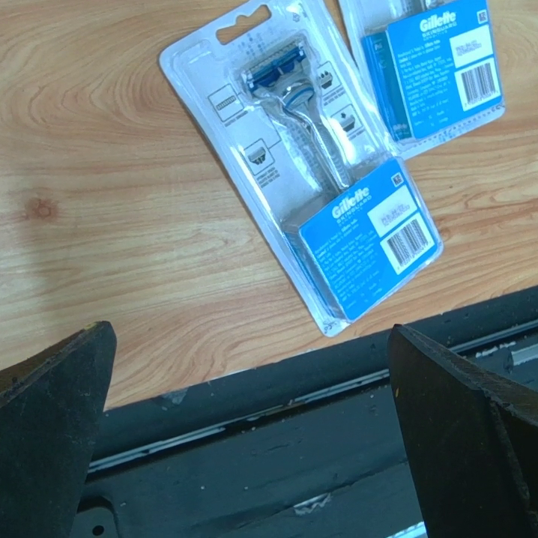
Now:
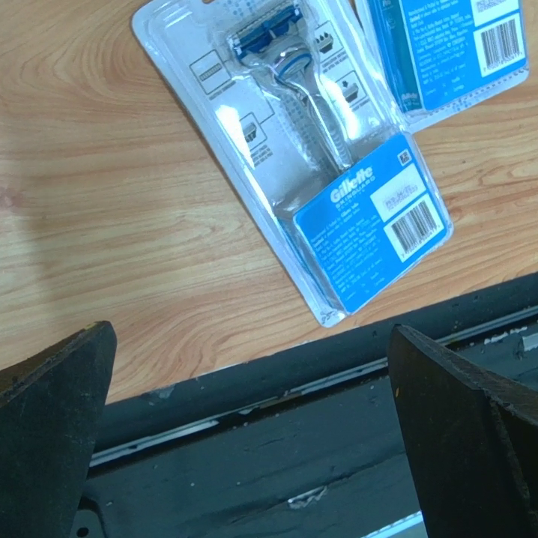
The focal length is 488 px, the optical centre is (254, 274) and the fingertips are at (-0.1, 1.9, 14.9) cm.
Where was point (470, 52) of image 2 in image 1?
[452, 90]
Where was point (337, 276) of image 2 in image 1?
[339, 285]
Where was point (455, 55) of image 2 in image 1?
[439, 91]
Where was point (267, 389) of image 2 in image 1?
[273, 397]
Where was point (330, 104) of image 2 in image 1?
[330, 132]
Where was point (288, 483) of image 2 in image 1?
[293, 489]
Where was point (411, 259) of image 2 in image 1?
[406, 272]
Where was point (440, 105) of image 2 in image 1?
[428, 135]
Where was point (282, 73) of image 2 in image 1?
[289, 104]
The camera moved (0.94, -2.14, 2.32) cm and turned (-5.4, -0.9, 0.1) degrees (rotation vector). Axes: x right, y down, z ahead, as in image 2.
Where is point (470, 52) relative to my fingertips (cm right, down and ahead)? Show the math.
Same point in image 1: (452, 90)
Lens distortion: small
With the camera's turn undone = (452, 90) rotated by (5.4, 0.9, -0.1) degrees = (469, 34)
Parallax in y = 34 - 52 = -18 px
Pixels from centre = 34 - 274 = -240 px
Depth = (focal length * move down - pixels from centre * move ahead) / parallax = (488 * (-2.14) - (-240) * 2.32) / (-18) = (-1044.32 - (-556.8)) / (-18) = -487.52 / (-18) = 27.1 cm
Right of the camera ~ 12.1 cm
Down from the camera ~ -12.4 cm
From the fingertips = (right, down, depth) - fingertips = (12.1, -12.4, 27.1) - (-0.1, 1.9, 14.9) = (12.2, -14.3, 12.2) cm
Is that point where the fingertips would close? no
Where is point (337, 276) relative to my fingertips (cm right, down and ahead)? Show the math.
Same point in image 1: (339, 285)
Lens distortion: small
With the camera's turn undone = (339, 285) rotated by (5.4, 0.9, -0.1) degrees = (347, 239)
Parallax in y = 239 - 276 = -37 px
Pixels from centre = 239 - 274 = -35 px
Depth = (focal length * move down - pixels from centre * move ahead) / parallax = (488 * (-2.14) - (-35) * 2.32) / (-37) = (-1044.32 - (-81.2)) / (-37) = -963.12 / (-37) = 26.0 cm
Right of the camera = (x - centre x) * depth / focal length = (337 - 254) * 26.0 / 488 = 4.4 cm
Down from the camera = (y - centre y) * depth / focal length = (276 - 274) * 26.0 / 488 = 0.1 cm
From the fingertips = (right, down, depth) - fingertips = (4.4, 0.1, 26.0) - (-0.1, 1.9, 14.9) = (4.5, -1.8, 11.1) cm
Is that point where the fingertips would close? no
